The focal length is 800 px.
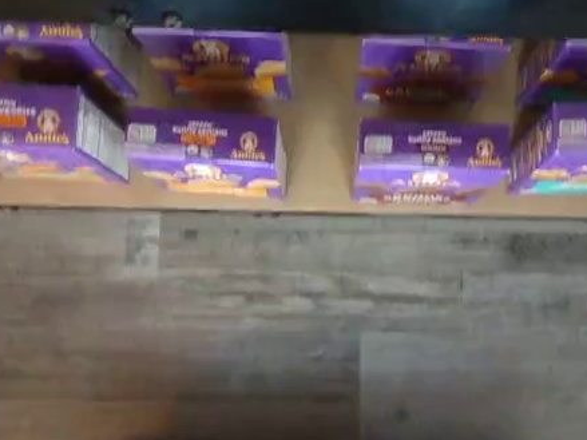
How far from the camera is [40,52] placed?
0.792 meters

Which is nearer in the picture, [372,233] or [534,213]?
[534,213]

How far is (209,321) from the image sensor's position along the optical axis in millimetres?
991

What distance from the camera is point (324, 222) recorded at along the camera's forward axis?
0.999 meters

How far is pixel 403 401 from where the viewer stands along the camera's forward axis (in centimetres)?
96.7

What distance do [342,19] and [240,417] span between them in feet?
2.374

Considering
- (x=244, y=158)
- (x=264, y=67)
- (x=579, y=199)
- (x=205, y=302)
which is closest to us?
(x=244, y=158)

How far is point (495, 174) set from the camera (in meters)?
0.735

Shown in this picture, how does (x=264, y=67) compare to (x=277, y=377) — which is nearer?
(x=264, y=67)

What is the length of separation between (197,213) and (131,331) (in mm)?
163

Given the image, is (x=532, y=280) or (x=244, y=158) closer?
(x=244, y=158)

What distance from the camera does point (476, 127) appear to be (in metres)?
0.727

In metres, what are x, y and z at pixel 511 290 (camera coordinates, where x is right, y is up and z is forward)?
(0.268, -0.087, 0.977)

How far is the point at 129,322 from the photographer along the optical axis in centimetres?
99.6

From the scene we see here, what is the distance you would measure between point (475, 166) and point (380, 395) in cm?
36.3

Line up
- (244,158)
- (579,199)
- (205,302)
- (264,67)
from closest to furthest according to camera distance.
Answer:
1. (244,158)
2. (264,67)
3. (579,199)
4. (205,302)

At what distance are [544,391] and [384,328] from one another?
207mm

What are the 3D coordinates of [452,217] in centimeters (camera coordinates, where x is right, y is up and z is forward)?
(19.8, 0.3, 99.1)

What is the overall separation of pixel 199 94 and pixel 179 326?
0.282m

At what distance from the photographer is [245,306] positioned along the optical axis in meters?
0.991

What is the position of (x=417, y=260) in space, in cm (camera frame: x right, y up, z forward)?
(15.4, -5.0, 98.7)

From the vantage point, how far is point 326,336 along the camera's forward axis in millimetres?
981

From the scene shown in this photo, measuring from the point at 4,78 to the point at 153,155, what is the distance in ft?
0.792
